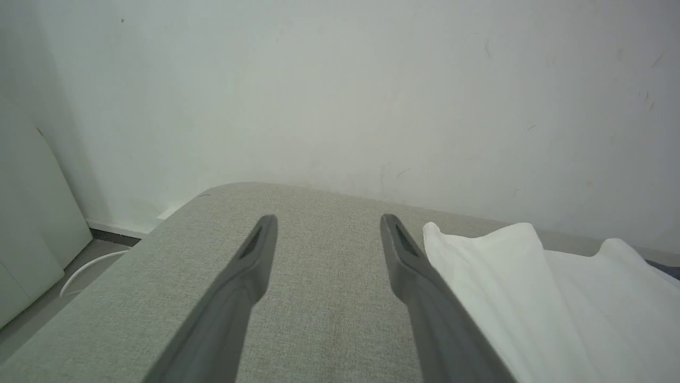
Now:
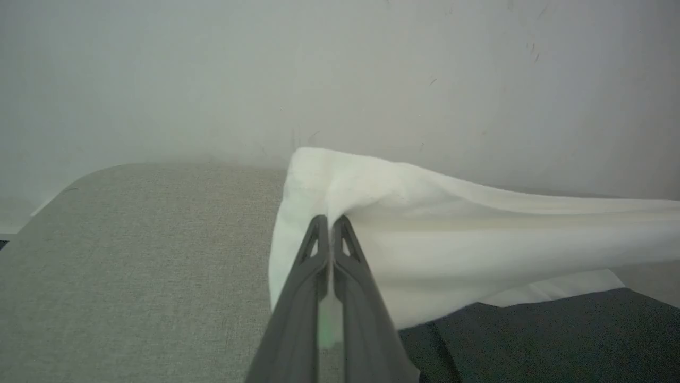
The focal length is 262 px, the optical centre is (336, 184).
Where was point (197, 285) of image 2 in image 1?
[308, 282]
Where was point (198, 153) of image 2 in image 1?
[296, 181]
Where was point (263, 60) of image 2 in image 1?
[366, 102]
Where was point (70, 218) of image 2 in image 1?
[205, 215]
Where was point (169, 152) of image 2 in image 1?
[273, 178]
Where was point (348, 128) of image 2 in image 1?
[437, 167]
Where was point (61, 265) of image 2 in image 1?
[199, 248]
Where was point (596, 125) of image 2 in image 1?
out of view
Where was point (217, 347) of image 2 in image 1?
[327, 338]
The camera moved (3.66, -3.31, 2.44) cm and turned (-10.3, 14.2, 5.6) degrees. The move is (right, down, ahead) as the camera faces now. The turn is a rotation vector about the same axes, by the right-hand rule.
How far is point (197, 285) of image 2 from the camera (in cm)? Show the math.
In image 1: (308, 282)
Lens distortion: small
Corrected for the turn = (308, 282) rotated by (10.3, -14.2, -5.6) degrees = (250, 240)
Disparity in x = 250 - 197 = 53 px
Pixels from centre = 250 - 336 = -86 px
Depth = (focal length × move right - pixels from centre × move ahead) / disparity = (262 × 3.66 - (-86) × 2.44) / 53 = (958.92 - (-209.84)) / 53 = 1168.76 / 53 = 22.1 cm
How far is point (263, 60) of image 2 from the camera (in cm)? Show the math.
In image 1: (366, 102)
Lens distortion: small
Corrected for the turn = (366, 102) rotated by (10.3, -14.2, -5.6) degrees = (289, 46)
Disparity in x = 289 - 263 = 26 px
Pixels from centre = 289 - 336 = -47 px
Depth = (focal length × move right - pixels from centre × move ahead) / disparity = (262 × 3.66 - (-47) × 2.44) / 26 = (958.92 - (-114.68)) / 26 = 1073.6 / 26 = 41.3 cm
